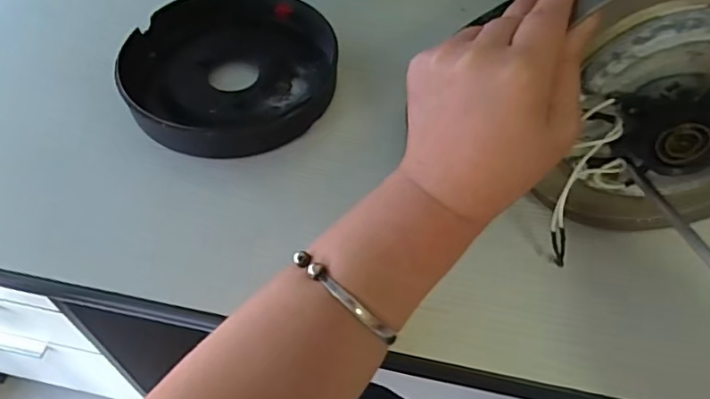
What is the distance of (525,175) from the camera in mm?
256

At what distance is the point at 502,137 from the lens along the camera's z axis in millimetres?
244

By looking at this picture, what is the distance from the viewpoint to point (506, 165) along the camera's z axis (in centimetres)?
25.1

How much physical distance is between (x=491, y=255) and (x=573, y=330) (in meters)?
0.059

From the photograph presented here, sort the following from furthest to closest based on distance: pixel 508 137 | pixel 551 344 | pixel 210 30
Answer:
pixel 210 30, pixel 551 344, pixel 508 137

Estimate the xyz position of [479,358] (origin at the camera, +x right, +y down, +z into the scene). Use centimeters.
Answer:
(6.6, 8.4, 30.9)

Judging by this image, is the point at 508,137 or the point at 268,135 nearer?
the point at 508,137

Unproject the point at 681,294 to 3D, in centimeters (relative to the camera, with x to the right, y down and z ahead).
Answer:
(17.0, 4.9, 30.5)

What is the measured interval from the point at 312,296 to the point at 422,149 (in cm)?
8.6

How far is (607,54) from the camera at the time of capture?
269 mm

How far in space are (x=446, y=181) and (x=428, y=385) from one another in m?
0.830

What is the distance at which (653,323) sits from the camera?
0.301 meters

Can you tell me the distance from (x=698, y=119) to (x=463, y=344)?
160 mm

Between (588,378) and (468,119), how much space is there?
0.499 feet

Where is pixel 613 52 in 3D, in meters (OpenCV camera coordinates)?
(0.121, -0.069, 0.267)

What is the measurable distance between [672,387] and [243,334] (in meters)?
0.207

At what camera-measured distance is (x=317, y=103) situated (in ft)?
1.338

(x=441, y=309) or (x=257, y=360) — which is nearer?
(x=257, y=360)

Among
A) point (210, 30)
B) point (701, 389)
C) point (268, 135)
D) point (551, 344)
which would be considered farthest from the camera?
point (210, 30)

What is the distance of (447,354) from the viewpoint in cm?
30.8

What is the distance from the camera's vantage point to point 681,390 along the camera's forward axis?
28.0 cm

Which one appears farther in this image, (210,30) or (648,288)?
(210,30)

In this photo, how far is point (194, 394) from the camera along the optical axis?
0.825ft
